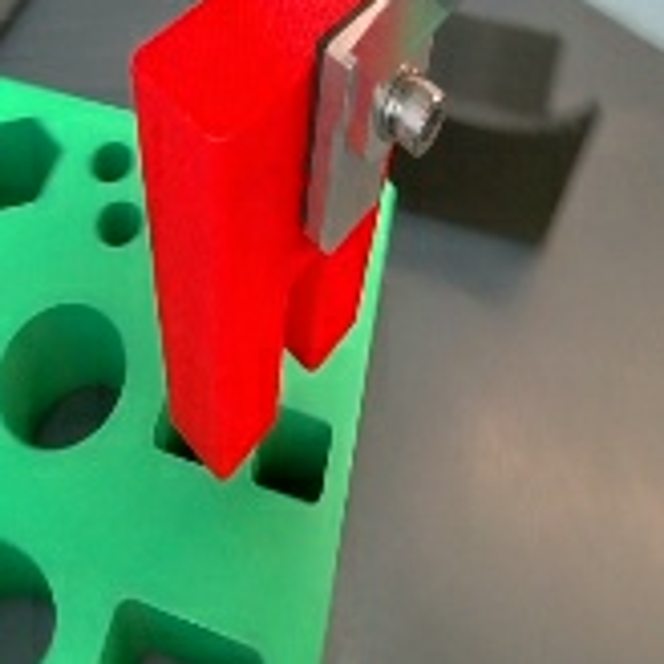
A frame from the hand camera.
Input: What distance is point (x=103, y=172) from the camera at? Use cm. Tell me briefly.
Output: Point (x=103, y=172) is at a depth of 30.8 cm.
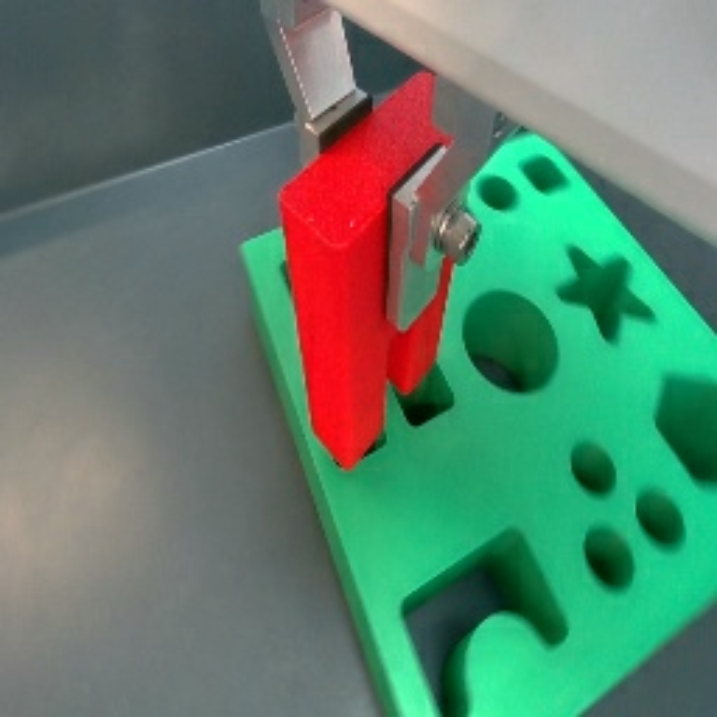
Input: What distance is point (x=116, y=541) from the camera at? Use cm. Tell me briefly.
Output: Point (x=116, y=541) is at a depth of 23.2 cm.
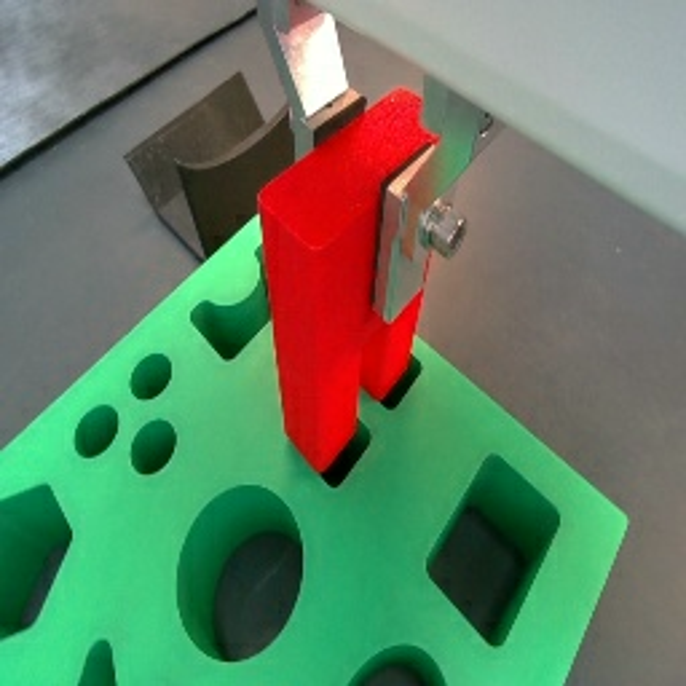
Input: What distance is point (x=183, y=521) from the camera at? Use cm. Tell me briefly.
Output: Point (x=183, y=521) is at a depth of 18.1 cm.
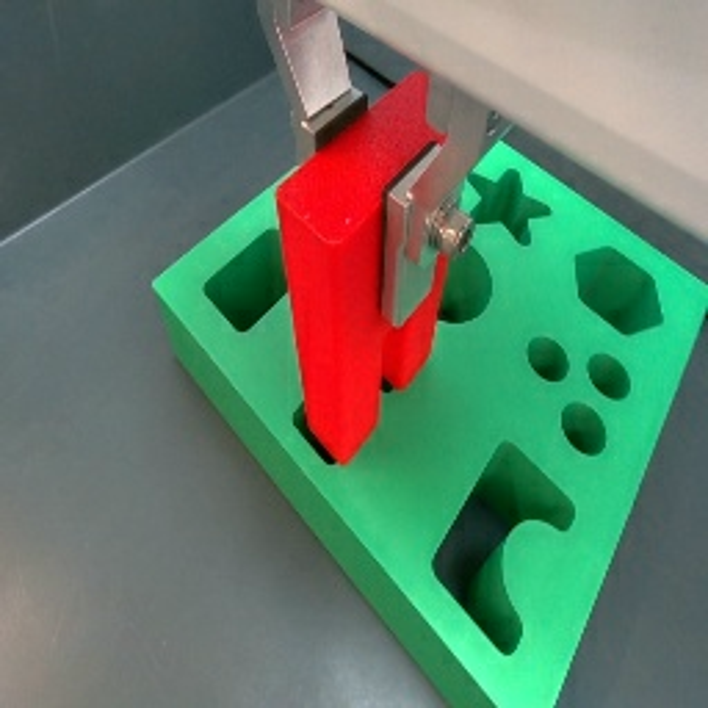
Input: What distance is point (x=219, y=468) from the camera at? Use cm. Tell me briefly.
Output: Point (x=219, y=468) is at a depth of 23.6 cm.
